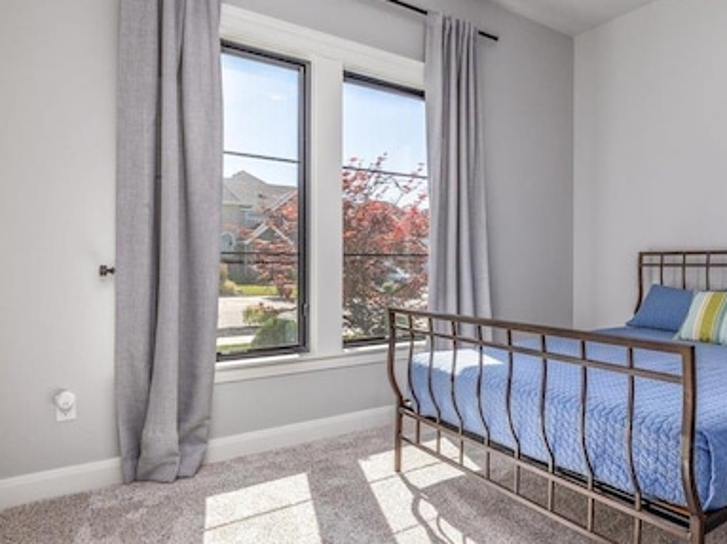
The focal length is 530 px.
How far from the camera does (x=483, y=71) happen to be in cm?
369

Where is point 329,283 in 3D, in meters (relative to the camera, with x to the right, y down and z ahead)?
(-0.17, 0.07, 3.16)

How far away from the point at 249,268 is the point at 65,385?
3.12 feet

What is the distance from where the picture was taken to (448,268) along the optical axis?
3.36 metres

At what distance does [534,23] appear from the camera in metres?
3.95

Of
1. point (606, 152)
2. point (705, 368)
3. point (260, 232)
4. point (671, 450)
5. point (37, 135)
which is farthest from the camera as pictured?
point (606, 152)

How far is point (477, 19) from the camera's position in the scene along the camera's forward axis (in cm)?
366

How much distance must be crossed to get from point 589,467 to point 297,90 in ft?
8.28

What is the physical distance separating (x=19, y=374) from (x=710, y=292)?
344 cm

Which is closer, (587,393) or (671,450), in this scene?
(671,450)

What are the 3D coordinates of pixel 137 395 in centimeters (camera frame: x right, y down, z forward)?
(-98, 56, 264)

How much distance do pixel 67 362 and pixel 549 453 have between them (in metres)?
2.07

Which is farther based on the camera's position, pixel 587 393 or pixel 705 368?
pixel 705 368

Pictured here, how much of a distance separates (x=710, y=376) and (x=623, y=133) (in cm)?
248

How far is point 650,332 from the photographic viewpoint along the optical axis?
2.99 meters

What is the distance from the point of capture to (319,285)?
3.13 meters

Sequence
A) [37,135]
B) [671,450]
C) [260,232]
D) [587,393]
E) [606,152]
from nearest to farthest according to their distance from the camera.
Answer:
[671,450] → [587,393] → [37,135] → [260,232] → [606,152]

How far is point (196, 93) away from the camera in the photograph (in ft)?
8.79

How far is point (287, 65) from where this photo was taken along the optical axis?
3.11m

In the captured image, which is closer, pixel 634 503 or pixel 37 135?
pixel 634 503

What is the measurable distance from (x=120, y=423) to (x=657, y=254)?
3.33 meters

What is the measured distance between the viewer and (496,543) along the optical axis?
1.82 meters

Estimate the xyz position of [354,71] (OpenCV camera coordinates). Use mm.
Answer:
(-30, -1206, 3255)
